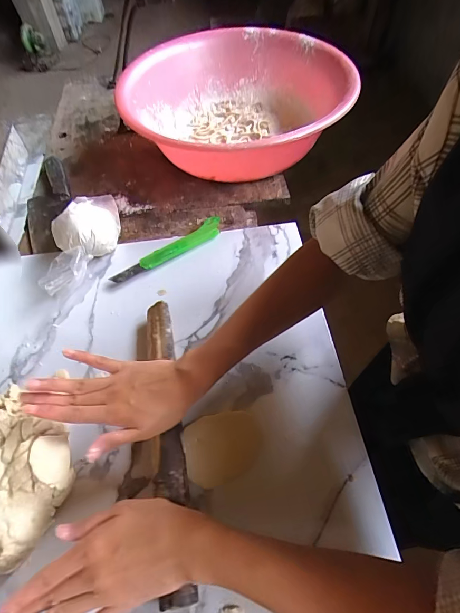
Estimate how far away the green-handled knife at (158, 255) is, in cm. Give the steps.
Edge pixels: (115, 284), (220, 221)
Physical span across the view: about 18.6 cm
Apparent span = sqrt((220 - 115)^2 + (284 - 221)^2) = 122 px
Focal length: about 340 px
Distance = focal length * physical span / apparent span = 340 * 18.6 / 122 = 51.8 cm
